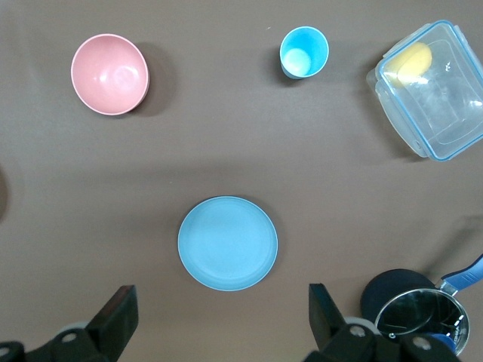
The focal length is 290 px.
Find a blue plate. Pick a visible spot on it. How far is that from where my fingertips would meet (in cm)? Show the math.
Where the fingertips would meet: pixel (224, 288), depth ≈ 16.4 cm
Blue plate: pixel (227, 237), depth ≈ 59.9 cm
Forward = object depth − fingertip depth = 59.9 − 16.4 = 43.5 cm
Right of the fingertips ≈ -2.2 cm
Down from the fingertips ≈ 5.4 cm
Straight-line distance = √(forward² + right² + down²) = √(43.5² + (-2.2)² + 5.4²) = 43.9 cm
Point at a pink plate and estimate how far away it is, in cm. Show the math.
Location: (109, 75)
Edges: (76, 91), (142, 58)
Span in pixels = √((142 − 76)² + (91 − 58)²) = 74 px
Physical span ≈ 13.4 cm
Depth = focal length × physical span ÷ span in pixels = 290 × 13.4 ÷ 74 = 52.5 cm
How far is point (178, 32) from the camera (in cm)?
53.9
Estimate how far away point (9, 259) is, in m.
0.628
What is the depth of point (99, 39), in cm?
50.3
